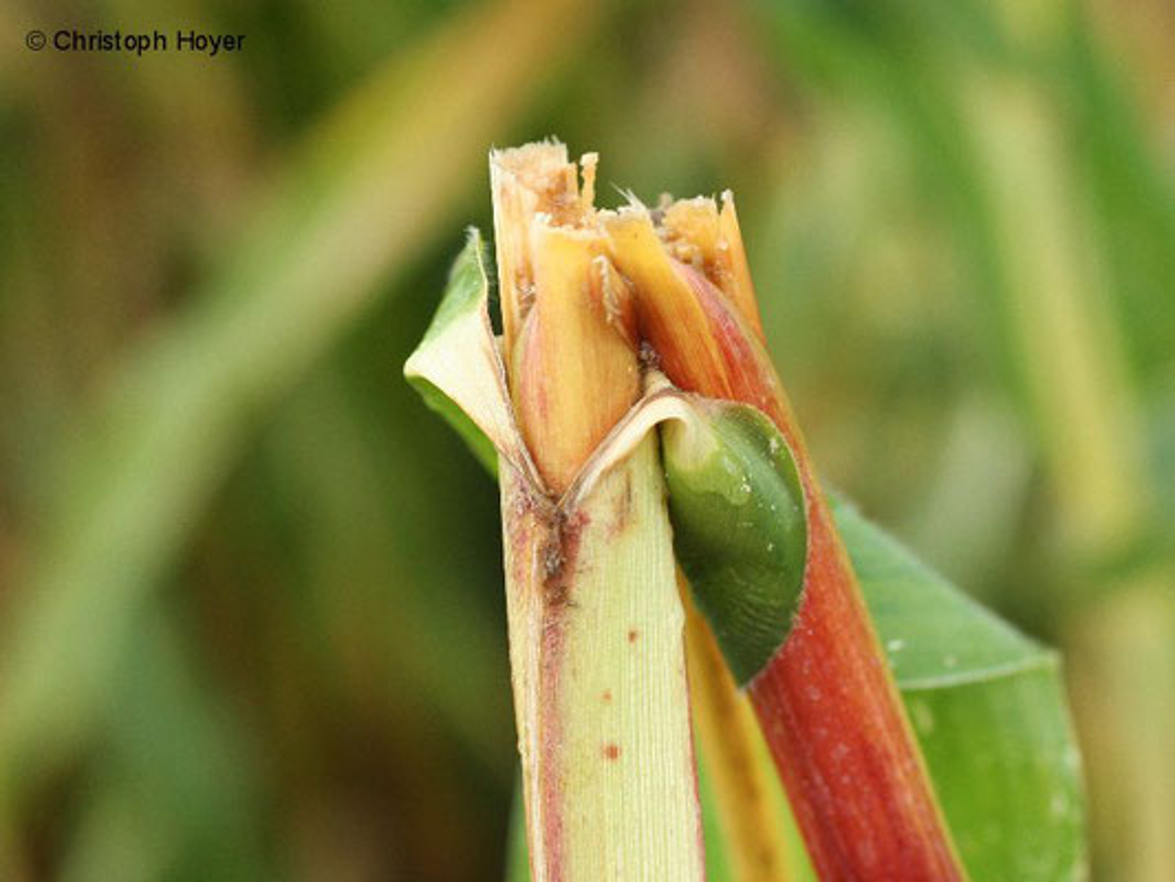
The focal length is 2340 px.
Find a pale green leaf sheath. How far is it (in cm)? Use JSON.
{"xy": [583, 629], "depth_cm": 26.0}
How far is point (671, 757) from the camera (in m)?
0.256
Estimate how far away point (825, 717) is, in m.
0.282
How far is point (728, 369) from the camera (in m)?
0.271
